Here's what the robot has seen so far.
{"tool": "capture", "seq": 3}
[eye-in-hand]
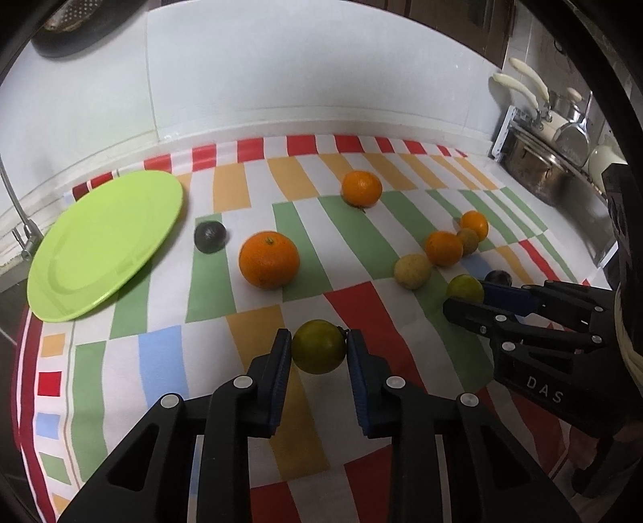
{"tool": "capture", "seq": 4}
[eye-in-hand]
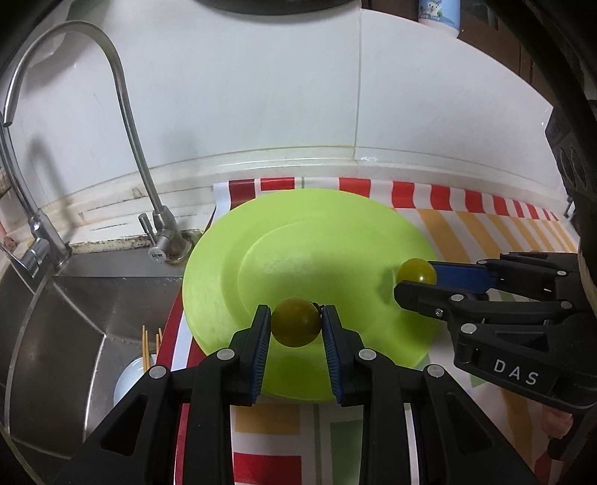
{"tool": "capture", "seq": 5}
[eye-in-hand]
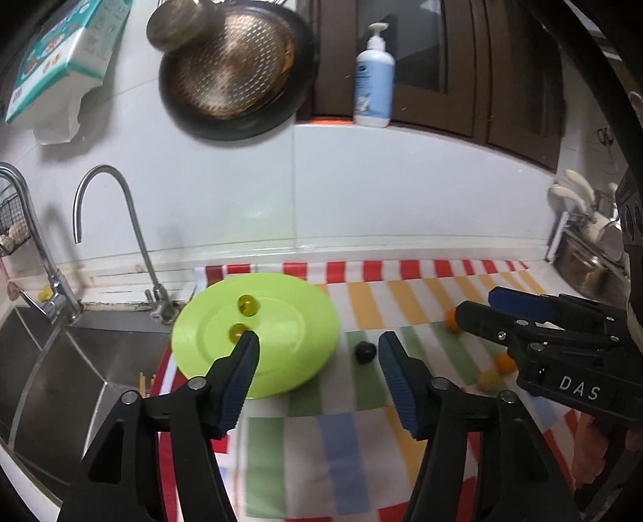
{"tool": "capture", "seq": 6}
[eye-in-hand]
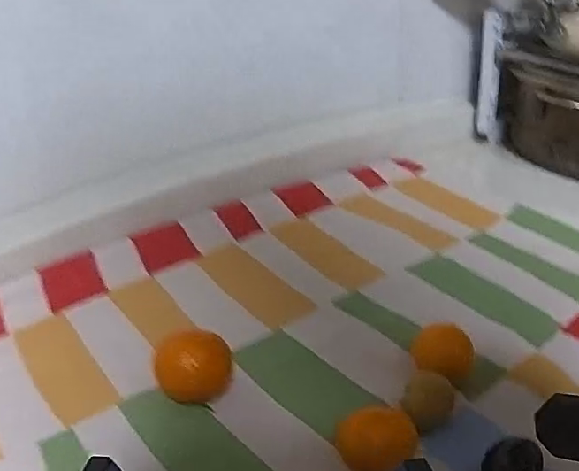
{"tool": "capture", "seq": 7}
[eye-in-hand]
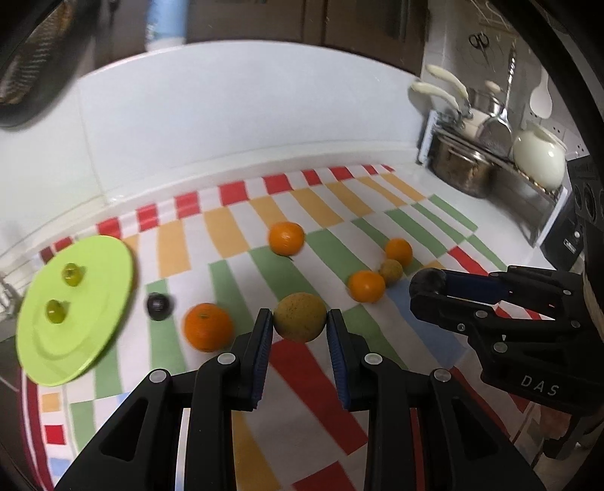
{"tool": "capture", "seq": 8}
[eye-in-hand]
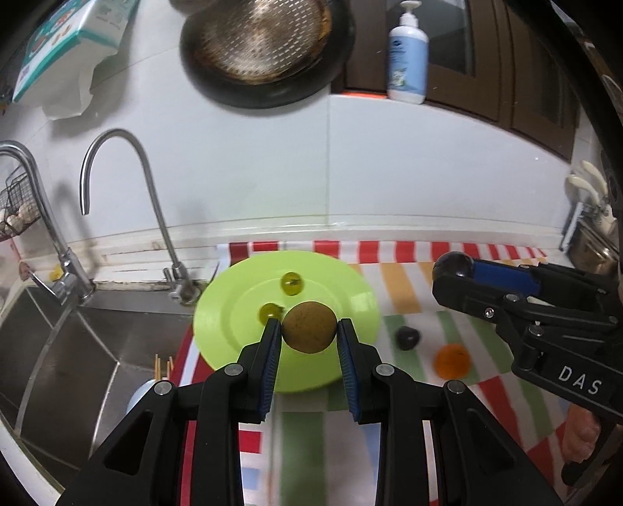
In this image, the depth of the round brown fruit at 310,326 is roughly 11.7 centimeters.
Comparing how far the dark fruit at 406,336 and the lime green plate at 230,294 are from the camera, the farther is the lime green plate.
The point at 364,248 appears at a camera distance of 38.0 centimeters.
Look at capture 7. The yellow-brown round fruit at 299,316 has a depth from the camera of 11.7 centimeters.
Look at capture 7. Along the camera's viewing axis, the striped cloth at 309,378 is 16.4 centimeters out.
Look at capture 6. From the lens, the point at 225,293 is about 36.1 centimeters away.
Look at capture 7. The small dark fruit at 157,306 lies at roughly 17.7 centimeters from the camera.
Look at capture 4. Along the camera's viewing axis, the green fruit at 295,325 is 11.3 centimeters out.
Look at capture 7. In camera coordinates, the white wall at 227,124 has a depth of 29.5 centimeters.
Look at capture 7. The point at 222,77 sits 24.1 centimeters from the camera.
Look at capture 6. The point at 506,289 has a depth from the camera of 35.9 centimeters.
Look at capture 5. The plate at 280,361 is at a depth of 27.5 centimeters.
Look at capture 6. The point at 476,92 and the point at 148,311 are 52.2 centimeters apart.
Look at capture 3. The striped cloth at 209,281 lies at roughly 17.2 centimeters from the camera.
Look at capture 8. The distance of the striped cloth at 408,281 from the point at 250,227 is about 26.0 centimeters.
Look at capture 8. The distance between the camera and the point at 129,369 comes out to 23.3 centimeters.
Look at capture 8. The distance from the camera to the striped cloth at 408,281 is 33.6 centimeters.
